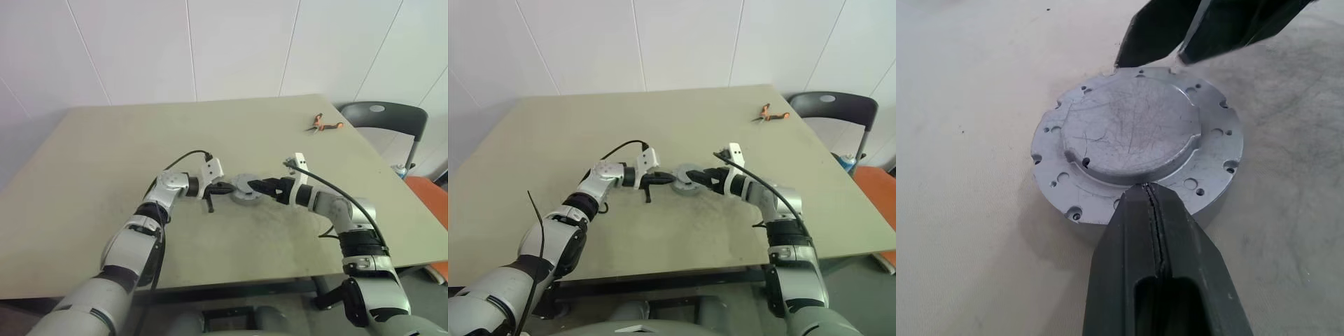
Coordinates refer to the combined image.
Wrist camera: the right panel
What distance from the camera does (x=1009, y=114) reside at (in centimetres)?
20.1

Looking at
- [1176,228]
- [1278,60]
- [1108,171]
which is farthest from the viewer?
[1278,60]

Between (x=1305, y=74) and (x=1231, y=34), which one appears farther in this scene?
(x=1305, y=74)

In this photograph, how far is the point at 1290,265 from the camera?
4.57 inches

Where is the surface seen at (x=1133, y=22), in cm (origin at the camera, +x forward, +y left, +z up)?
(14.8, -0.7, 8.0)

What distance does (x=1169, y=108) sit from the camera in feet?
0.41

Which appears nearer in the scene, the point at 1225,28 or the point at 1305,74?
the point at 1225,28

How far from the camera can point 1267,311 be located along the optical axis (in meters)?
0.11

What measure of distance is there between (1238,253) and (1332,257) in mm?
38

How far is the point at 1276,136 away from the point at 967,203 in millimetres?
184

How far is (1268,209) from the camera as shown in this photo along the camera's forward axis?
13.2 centimetres

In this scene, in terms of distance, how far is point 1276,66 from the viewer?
0.19 m

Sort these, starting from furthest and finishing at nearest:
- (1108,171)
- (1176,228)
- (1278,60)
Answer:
(1278,60)
(1108,171)
(1176,228)

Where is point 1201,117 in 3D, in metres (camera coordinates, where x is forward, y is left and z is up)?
(0.126, -0.036, 0.024)

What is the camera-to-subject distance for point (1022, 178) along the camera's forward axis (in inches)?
6.40

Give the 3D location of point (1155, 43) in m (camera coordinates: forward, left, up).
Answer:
(0.154, -0.019, 0.072)

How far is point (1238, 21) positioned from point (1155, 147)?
2.36 inches

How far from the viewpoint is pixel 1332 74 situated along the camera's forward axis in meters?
0.18

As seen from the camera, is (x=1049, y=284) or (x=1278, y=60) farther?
(x=1278, y=60)

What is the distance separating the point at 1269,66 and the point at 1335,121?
6.0 cm

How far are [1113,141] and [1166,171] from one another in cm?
2.6

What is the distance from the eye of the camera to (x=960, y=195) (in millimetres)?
162
